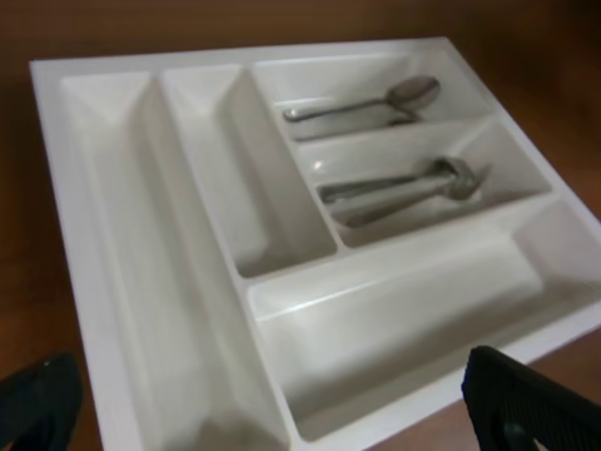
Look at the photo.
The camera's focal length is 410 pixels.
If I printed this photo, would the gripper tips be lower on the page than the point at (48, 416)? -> No.
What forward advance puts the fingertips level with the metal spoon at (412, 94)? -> 40.1 cm.
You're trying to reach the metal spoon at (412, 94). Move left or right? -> Right.
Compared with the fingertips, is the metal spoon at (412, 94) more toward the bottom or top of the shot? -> Top.
